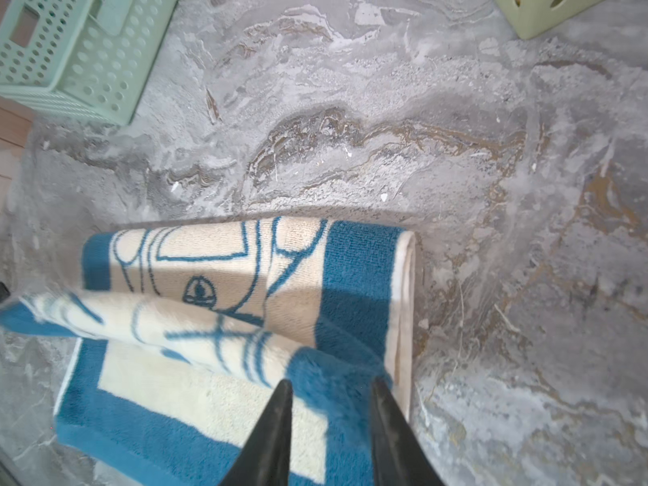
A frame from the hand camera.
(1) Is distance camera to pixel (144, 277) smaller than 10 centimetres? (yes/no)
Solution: No
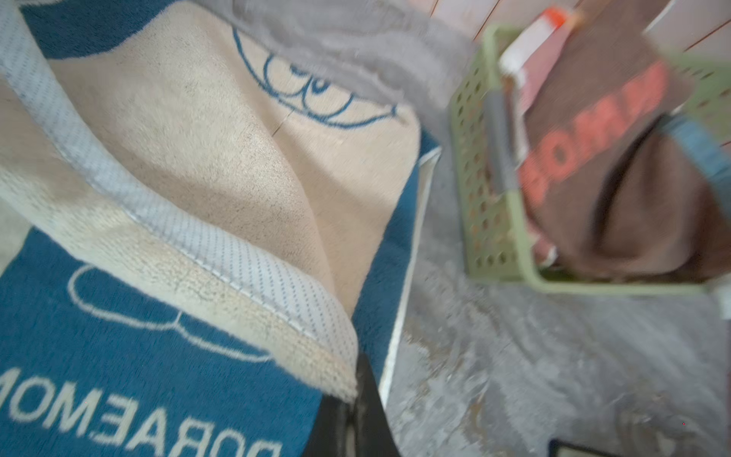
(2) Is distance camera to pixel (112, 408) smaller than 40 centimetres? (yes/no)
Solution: Yes
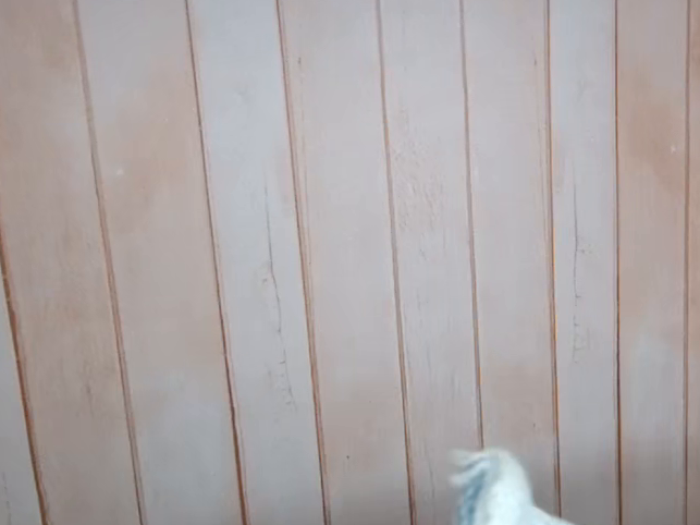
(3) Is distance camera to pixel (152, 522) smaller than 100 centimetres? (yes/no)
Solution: Yes
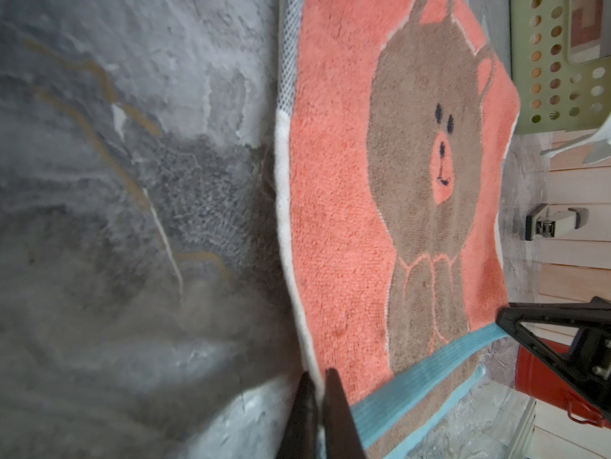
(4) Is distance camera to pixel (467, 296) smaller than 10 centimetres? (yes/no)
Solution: No
